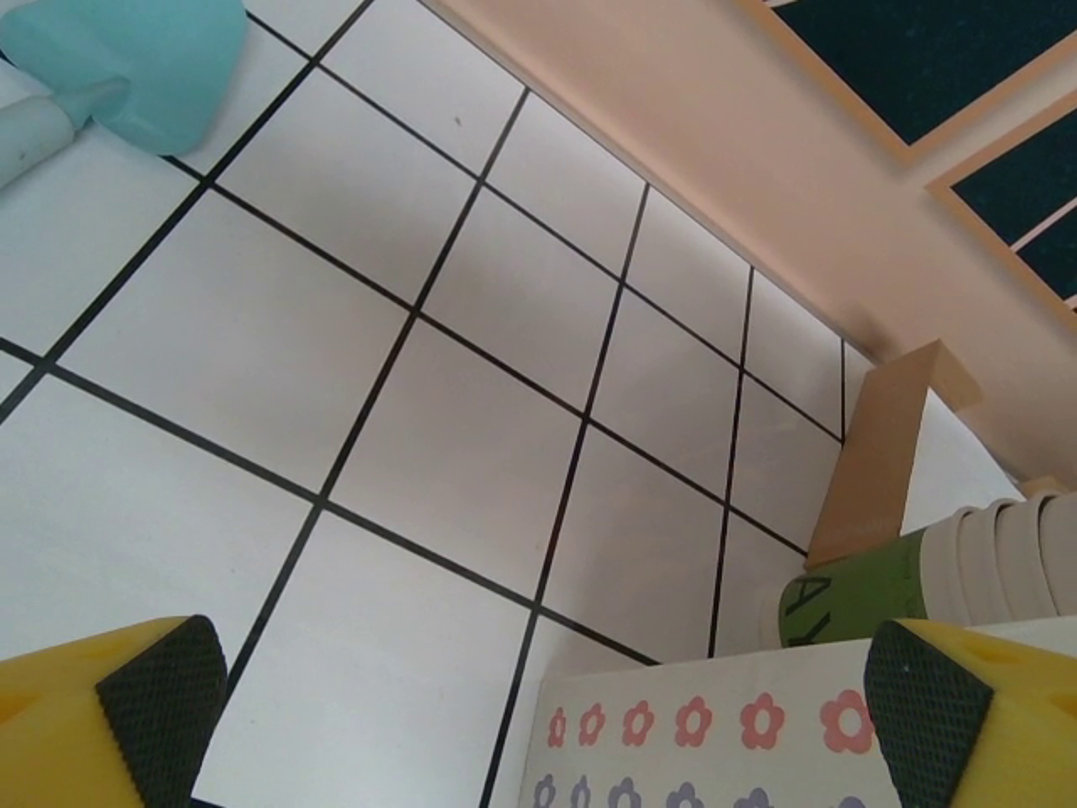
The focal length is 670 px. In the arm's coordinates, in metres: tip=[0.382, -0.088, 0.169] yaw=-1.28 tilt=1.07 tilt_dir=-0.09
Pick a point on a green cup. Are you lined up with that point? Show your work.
Green cup: pixel (838, 601)
Where the gripper would land if it went straight down: (263, 710)
Offset right in the picture ≈ 0.237 m
Offset up in the picture ≈ 0.051 m
Picture right, in the arm's axes = (cos(yaw), sin(yaw)) = (cos(-1.28), sin(-1.28)) = (0.287, -0.958)
Picture up, in the arm's axes = (-sin(yaw), cos(yaw)) = (0.958, 0.287)
Move = offset right × picture right + offset up × picture up = 0.237 × (0.287, -0.958) + 0.051 × (0.958, 0.287) = (0.117, -0.212) m
Goal = tip + move = (0.382, -0.088) + (0.117, -0.212) = (0.499, -0.300) m
Distance to move = √(0.117² + (-0.212)²) = 0.242 m
Lined up (within 0.02 m)? 0.242 ≥ 0.02, so no
